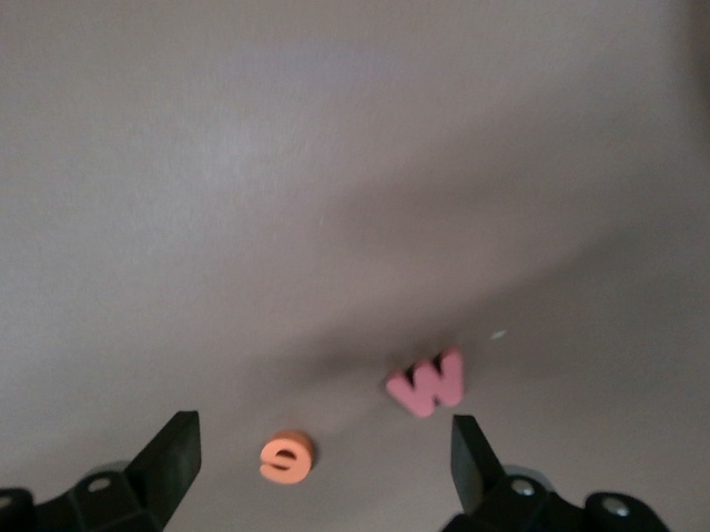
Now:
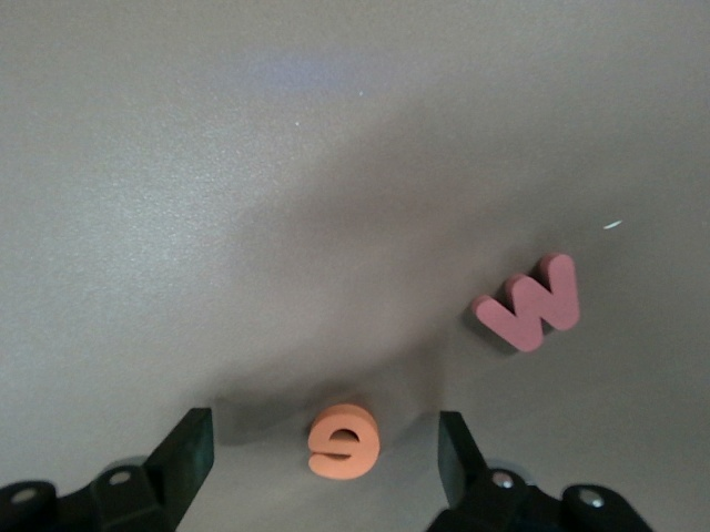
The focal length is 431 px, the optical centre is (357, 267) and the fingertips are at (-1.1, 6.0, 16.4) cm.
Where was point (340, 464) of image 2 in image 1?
[280, 473]
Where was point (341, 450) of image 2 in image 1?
[282, 463]
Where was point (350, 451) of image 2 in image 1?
[288, 465]
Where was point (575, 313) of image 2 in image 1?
[458, 395]
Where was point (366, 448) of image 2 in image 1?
[300, 466]
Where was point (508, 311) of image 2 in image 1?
[410, 387]
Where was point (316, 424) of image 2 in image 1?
[268, 444]
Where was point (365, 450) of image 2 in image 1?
[299, 467]
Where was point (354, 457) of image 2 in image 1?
[290, 470]
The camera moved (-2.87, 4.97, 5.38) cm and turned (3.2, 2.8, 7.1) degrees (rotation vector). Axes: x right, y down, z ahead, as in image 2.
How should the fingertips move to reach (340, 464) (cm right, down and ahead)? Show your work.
Match in image 1: (280, 473)
Lens distortion: small
Corrected for the turn = (280, 473) rotated by (-3.2, -2.8, -7.1) degrees = (284, 515)
Disparity in x = 284 - 340 = -56 px
Pixels from centre = 284 - 357 = -73 px
Depth = (focal length * move right - pixels from centre * move ahead) / disparity = (431 * (-2.87) - (-73) * 5.38) / (-56) = (-1236.97 - (-392.74)) / (-56) = -844.23 / (-56) = 15.1 cm
Right of the camera = (x - centre x) * depth / focal length = (340 - 357) * 15.1 / 431 = -0.6 cm
Down from the camera = (y - centre y) * depth / focal length = (464 - 267) * 15.1 / 431 = 6.9 cm
Offset = (right, down, depth) - fingertips = (-0.6, 6.9, 15.1) - (-1.1, 6.0, 16.4) = (0.5, 0.9, -1.3) cm
Would closing now pinch that exact spot? yes
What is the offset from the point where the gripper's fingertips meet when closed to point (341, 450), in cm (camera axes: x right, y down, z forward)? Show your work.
Match in image 1: (282, 463)
Lens distortion: small
Corrected for the turn = (282, 463) rotated by (-3.2, -2.8, -7.1) degrees = (285, 504)
Disparity in x = 285 - 341 = -56 px
Pixels from centre = 285 - 357 = -72 px
Depth = (focal length * move right - pixels from centre * move ahead) / disparity = (431 * (-2.87) - (-72) * 5.38) / (-56) = (-1236.97 - (-387.36)) / (-56) = -849.61 / (-56) = 15.2 cm
Right of the camera = (x - centre x) * depth / focal length = (341 - 357) * 15.2 / 431 = -0.6 cm
Down from the camera = (y - centre y) * depth / focal length = (450 - 267) * 15.2 / 431 = 6.5 cm
Offset = (right, down, depth) - fingertips = (-0.6, 6.5, 15.2) - (-1.1, 6.0, 16.4) = (0.5, 0.5, -1.2) cm
Would closing now pinch that exact spot? yes
